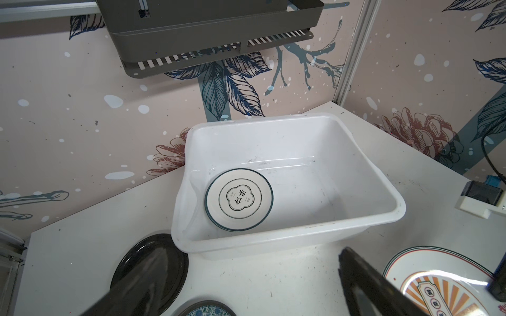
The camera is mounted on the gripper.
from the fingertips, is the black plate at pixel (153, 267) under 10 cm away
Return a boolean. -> true
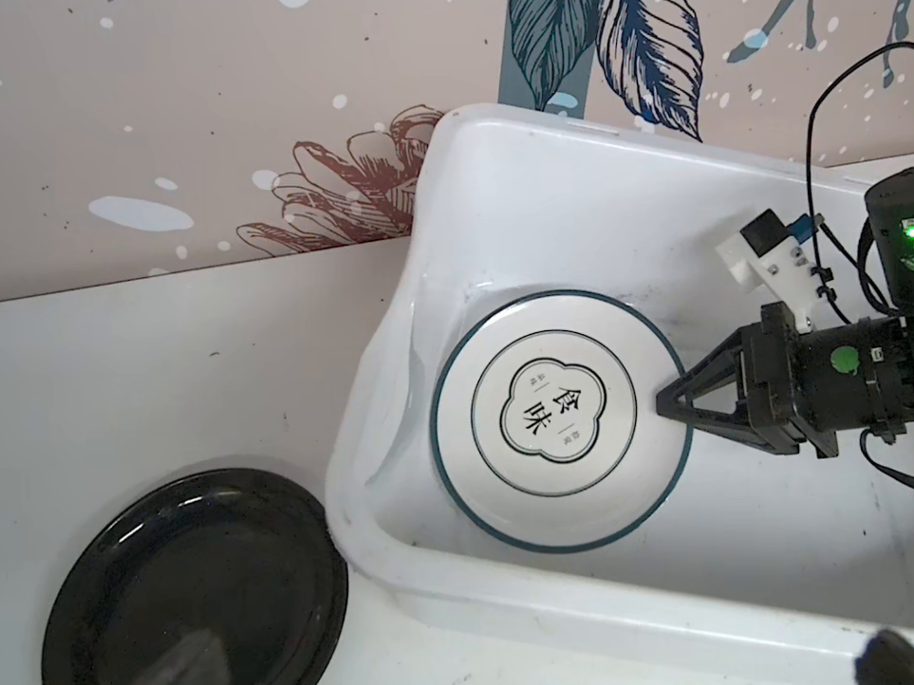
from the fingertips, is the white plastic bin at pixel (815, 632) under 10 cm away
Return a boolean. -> false
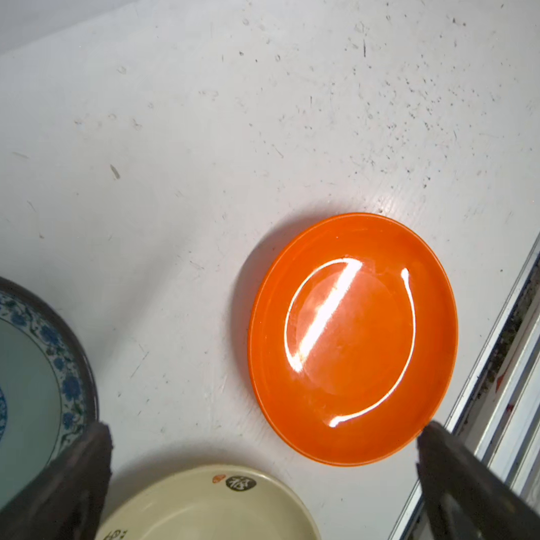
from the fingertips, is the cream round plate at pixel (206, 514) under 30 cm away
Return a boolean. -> true
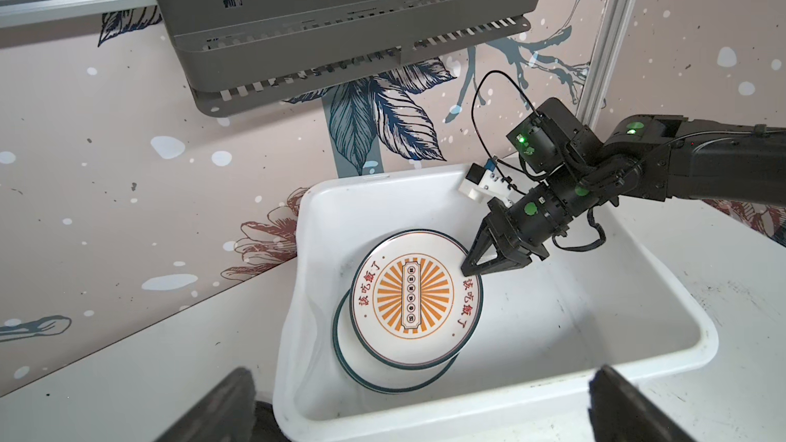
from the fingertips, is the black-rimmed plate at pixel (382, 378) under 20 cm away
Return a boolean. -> false
